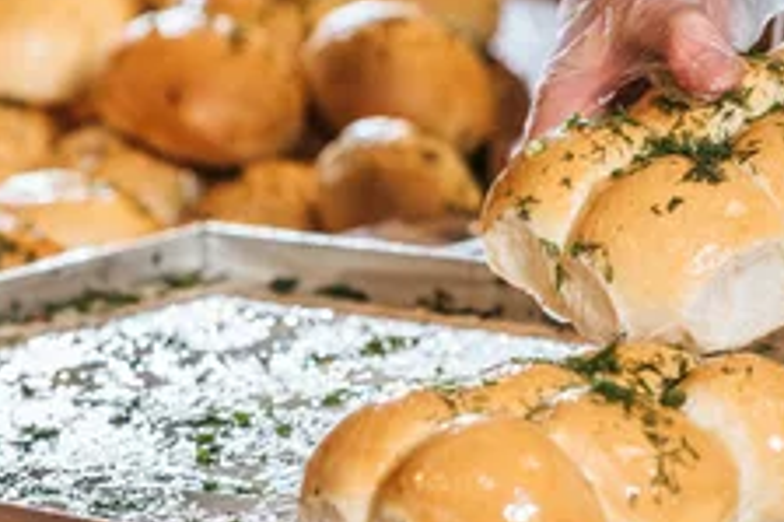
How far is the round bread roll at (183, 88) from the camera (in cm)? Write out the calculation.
Edges: (87, 91), (306, 91)
Actual size ~ 19.7 cm
Apparent size = 306 - 87 = 219 px
Focal length ~ 3230 px
Distance = focal length * actual size / apparent size = 3230 * 19.7 / 219 = 290.6 cm
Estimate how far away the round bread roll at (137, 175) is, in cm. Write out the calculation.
Edges: (58, 140), (194, 209)
Actual size ~ 13.6 cm
Apparent size = sqrt((194 - 58)**2 + (209 - 140)**2) = 153 px
Distance = focal length * actual size / apparent size = 3230 * 13.6 / 153 = 287.1 cm
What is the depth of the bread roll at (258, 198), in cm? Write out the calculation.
Edges: (199, 200), (318, 211)
Actual size ~ 10.6 cm
Apparent size = sqrt((318 - 199)**2 + (211 - 200)**2) = 120 px
Distance = focal length * actual size / apparent size = 3230 * 10.6 / 120 = 285.3 cm
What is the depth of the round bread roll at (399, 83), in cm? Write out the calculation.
Edges: (304, 76), (494, 76)
Actual size ~ 17.3 cm
Apparent size = 494 - 304 = 190 px
Distance = focal length * actual size / apparent size = 3230 * 17.3 / 190 = 294.1 cm
